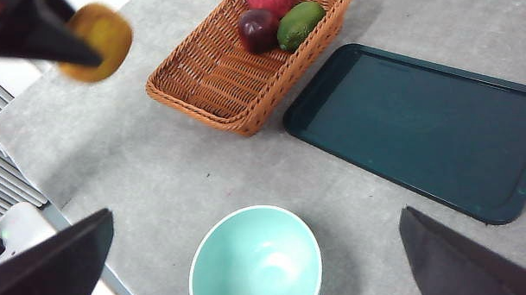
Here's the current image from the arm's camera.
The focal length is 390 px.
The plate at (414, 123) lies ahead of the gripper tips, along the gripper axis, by 29.7 centimeters.
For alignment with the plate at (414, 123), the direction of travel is right.
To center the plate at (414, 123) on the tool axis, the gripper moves 17.3 centimeters to the right and 8.0 centimeters down.
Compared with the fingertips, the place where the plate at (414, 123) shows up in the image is higher.
